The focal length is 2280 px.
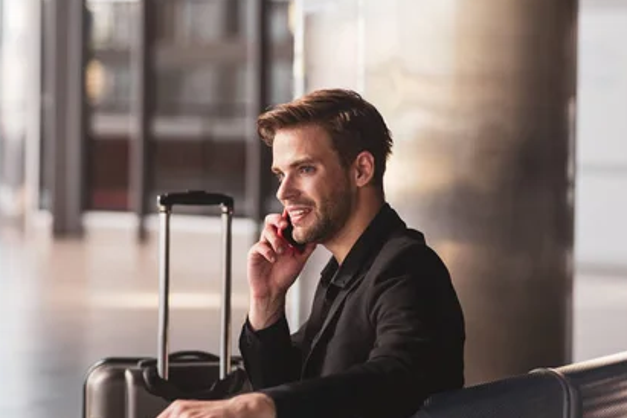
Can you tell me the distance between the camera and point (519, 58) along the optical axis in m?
10.4

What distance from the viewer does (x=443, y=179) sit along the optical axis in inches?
410

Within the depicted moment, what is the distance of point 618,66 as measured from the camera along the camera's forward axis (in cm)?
2650

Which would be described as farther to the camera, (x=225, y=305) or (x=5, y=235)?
(x=5, y=235)

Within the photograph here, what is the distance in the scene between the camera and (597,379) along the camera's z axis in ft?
21.8

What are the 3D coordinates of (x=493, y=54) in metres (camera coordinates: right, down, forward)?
(0.82, -0.70, 10.34)

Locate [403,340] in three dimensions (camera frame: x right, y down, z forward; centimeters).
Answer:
(22, 32, 550)

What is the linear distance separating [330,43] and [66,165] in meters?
22.6

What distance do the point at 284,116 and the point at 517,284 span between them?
15.6ft

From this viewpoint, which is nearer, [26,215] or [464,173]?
[464,173]

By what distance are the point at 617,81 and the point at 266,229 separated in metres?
20.6

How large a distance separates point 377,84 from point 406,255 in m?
4.81

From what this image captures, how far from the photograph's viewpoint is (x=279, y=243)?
6217mm

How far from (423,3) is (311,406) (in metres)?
5.43

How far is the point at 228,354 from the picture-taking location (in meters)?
7.44

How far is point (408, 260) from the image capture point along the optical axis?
5.70 meters

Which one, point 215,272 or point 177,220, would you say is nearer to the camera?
point 215,272

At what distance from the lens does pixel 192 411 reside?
197 inches

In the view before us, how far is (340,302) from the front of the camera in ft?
19.7

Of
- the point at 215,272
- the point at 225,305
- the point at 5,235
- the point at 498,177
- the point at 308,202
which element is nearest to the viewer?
the point at 308,202

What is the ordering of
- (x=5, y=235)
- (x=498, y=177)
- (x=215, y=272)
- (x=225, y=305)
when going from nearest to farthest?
(x=225, y=305) → (x=498, y=177) → (x=215, y=272) → (x=5, y=235)

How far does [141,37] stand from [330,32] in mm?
22858

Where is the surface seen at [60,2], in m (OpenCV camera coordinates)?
(-3.71, -3.03, 33.35)
